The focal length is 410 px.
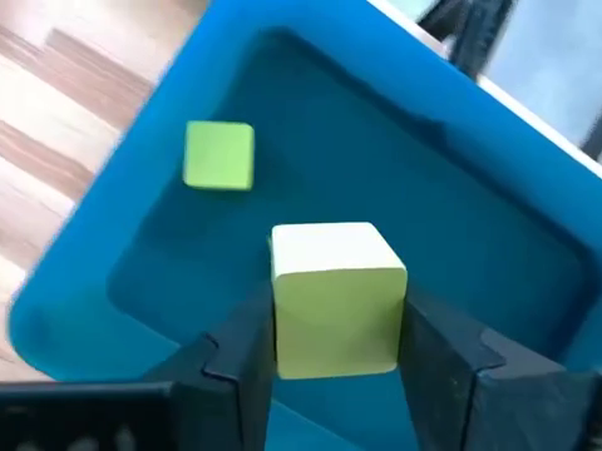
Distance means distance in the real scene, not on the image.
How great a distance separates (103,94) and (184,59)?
8.2 cm

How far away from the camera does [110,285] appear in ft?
0.69

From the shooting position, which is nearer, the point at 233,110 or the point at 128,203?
the point at 128,203

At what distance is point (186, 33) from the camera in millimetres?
215

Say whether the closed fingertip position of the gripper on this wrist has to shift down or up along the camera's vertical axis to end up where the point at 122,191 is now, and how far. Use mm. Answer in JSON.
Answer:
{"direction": "up", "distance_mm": 34}

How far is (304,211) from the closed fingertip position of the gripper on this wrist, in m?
0.12

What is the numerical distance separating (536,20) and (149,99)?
4.098 feet

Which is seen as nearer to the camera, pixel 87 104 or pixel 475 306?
pixel 87 104

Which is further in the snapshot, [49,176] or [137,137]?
[49,176]

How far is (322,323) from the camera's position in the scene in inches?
3.62

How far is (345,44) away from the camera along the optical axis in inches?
7.53

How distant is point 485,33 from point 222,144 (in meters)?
0.13

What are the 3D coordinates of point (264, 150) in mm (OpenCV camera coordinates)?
(-20, -40, 220)

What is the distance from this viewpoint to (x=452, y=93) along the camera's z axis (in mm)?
178

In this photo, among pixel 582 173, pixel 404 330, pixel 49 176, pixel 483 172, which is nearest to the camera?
pixel 404 330

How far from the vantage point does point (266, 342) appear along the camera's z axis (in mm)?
84

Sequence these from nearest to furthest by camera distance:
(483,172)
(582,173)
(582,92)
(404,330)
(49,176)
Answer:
(404,330)
(582,173)
(49,176)
(483,172)
(582,92)

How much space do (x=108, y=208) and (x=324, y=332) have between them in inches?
4.72

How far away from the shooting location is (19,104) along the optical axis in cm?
20.4

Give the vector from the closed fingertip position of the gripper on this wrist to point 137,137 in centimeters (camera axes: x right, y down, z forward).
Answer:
(-7.2, -5.3, 4.6)

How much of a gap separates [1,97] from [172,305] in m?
0.14

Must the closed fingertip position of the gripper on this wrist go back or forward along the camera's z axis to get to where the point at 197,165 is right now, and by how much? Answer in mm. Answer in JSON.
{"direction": "forward", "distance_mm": 74}

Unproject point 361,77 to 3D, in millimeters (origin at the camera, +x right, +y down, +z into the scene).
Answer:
(31, -77, 211)

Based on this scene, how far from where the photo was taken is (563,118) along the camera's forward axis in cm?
109.9

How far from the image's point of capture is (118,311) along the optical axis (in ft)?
0.69

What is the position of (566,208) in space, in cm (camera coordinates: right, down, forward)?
(13.9, -0.9, 21.4)

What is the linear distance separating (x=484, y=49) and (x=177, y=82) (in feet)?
0.46
